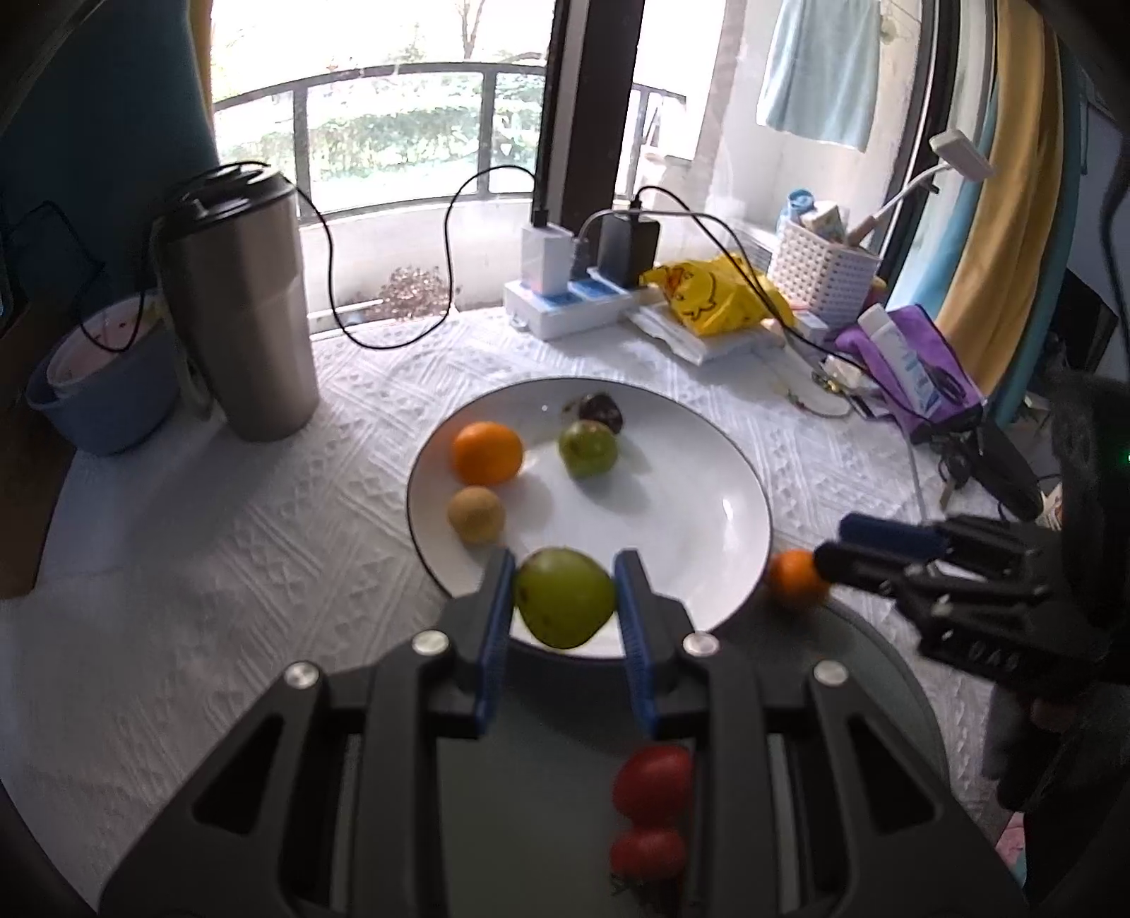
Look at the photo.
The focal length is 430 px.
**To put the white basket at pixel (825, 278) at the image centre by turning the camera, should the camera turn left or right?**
right

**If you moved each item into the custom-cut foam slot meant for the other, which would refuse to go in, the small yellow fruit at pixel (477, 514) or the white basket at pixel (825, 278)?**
the white basket

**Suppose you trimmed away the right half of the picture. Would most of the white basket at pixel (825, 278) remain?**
no

